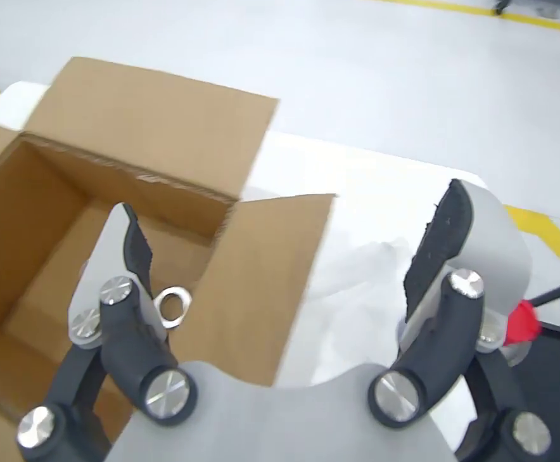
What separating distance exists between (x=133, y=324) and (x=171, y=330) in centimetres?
35.5

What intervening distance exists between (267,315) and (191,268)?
0.878 feet

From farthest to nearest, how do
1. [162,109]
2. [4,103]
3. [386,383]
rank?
[4,103]
[162,109]
[386,383]

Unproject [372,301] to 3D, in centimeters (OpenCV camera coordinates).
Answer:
(12.0, 9.1, 40.5)

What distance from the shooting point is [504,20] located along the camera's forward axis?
154.3cm

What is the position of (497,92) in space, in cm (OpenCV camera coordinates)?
(107.6, -67.6, 131.7)

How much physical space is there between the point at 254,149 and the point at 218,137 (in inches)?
1.66

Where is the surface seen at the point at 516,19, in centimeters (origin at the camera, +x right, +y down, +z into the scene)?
(147.9, -129.8, 154.8)

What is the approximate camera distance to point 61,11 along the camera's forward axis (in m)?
1.88

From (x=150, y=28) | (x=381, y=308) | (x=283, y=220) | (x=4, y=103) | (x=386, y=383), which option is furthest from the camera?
(x=150, y=28)

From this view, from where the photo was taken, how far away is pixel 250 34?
1.64 m

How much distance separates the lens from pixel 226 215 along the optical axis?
0.33 meters

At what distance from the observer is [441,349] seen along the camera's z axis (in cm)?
6.7

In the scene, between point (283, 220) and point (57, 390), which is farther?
point (283, 220)

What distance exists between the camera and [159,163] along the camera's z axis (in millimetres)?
314

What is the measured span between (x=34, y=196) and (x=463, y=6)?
2.38 m

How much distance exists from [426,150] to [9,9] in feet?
10.07

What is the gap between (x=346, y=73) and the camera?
1446 millimetres

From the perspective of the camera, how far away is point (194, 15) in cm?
176.0

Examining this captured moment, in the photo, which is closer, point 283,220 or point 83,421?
point 83,421

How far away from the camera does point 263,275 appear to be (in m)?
0.22

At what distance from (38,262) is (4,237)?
0.07m

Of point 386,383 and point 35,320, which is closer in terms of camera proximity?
point 386,383
